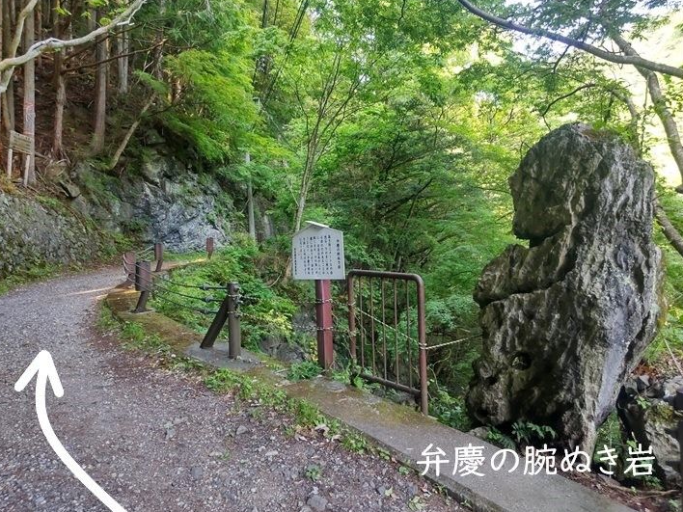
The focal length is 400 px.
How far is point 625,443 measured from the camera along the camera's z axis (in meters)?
3.77

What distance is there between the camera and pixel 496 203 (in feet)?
30.0

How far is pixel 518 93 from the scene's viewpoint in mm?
6552

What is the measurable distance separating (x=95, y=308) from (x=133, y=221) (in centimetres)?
780

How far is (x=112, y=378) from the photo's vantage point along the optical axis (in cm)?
404

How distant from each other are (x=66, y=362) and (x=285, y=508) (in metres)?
3.64

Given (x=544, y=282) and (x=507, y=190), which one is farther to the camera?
(x=507, y=190)

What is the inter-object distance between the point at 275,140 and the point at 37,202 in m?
6.75

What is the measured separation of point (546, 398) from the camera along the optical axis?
3421 mm

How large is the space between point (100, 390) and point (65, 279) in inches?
292

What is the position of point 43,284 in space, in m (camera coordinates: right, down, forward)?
(-6.69, 0.65, 8.92)

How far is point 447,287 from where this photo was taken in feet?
26.0

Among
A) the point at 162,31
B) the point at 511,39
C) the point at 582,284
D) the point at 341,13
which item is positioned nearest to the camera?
the point at 582,284

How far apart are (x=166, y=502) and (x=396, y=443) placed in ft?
4.71

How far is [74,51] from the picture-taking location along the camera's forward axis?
1308 centimetres

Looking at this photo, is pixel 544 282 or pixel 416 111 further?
pixel 416 111

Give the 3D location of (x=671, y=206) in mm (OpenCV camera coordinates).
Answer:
(5748, -855, 6930)

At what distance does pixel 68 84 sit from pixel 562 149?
1776cm

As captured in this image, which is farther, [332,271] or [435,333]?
[435,333]

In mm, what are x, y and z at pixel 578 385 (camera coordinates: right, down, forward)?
(1938, 1058, 3252)

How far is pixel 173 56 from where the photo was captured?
12.4 metres

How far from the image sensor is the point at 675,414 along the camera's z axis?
3.52 metres

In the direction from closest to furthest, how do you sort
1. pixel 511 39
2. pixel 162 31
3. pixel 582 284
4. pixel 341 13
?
pixel 582 284
pixel 511 39
pixel 341 13
pixel 162 31
